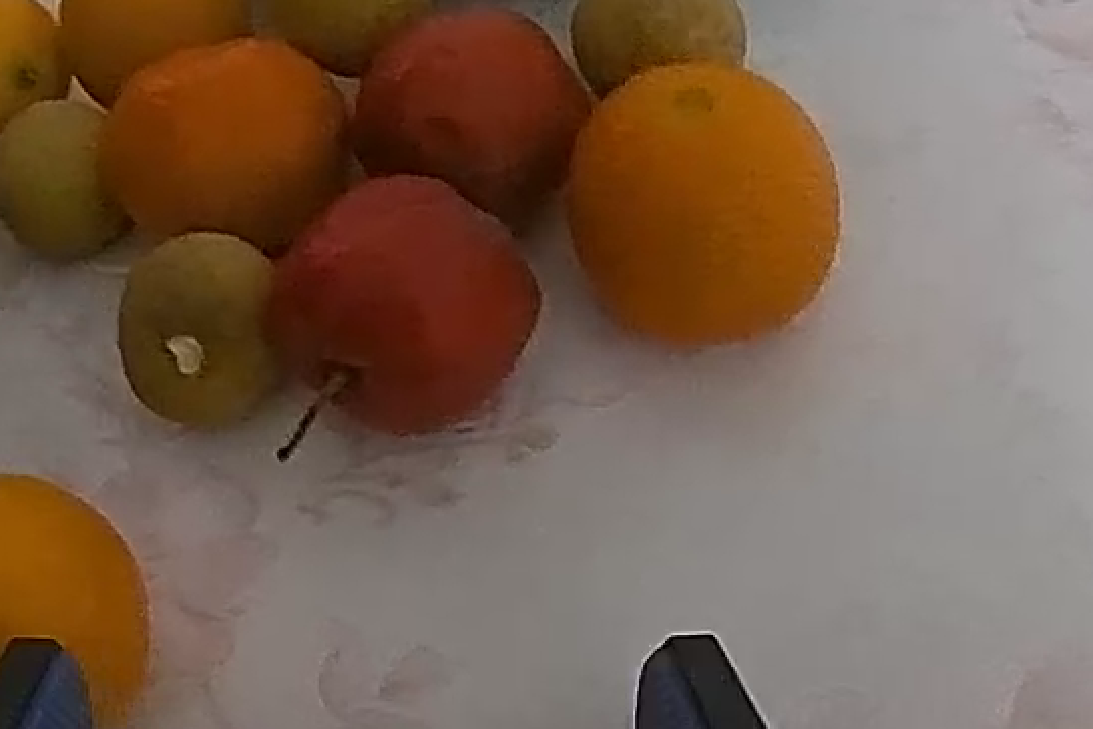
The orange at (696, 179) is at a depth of 14.1 centimeters.
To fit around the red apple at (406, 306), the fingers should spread 3.0 centimeters.
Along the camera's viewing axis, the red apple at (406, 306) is 14.4 centimeters out.
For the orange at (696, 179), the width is 3.3 centimeters.
